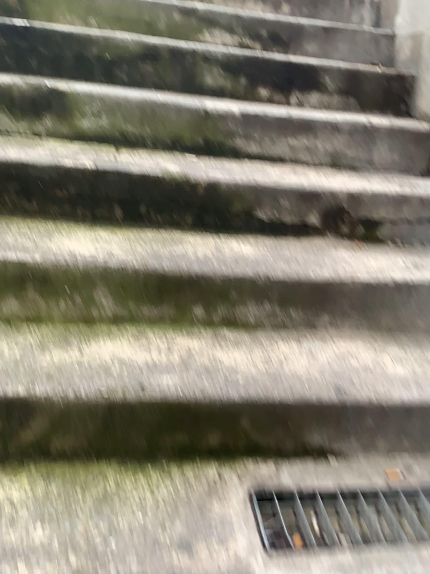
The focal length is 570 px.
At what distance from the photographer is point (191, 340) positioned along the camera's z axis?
4.32ft

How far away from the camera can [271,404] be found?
3.79 ft

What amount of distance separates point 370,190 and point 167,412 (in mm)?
956

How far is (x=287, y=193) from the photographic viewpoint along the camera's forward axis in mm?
1639

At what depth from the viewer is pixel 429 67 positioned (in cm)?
202

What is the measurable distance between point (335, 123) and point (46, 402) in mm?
1336

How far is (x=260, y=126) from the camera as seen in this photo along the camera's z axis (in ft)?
6.12

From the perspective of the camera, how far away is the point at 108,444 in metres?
1.12

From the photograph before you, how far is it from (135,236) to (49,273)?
0.27 metres

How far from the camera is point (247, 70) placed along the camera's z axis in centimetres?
209

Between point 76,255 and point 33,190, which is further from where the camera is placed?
point 33,190

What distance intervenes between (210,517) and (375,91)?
1.72 m

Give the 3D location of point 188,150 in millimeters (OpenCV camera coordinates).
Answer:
(-82, -428, 1774)

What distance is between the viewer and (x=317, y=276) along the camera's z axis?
4.63ft

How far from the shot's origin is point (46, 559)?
91 cm

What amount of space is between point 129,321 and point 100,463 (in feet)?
1.15

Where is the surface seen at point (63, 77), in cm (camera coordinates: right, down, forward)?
(-51, -69, 189)

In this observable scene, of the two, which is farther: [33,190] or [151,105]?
[151,105]

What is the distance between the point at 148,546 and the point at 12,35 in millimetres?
1762

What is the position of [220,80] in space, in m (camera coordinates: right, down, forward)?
(0.02, -0.74, 2.02)

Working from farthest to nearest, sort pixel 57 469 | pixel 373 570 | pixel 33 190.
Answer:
pixel 33 190 → pixel 57 469 → pixel 373 570

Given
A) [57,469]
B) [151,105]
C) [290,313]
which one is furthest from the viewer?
[151,105]

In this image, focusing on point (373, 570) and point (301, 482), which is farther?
point (301, 482)
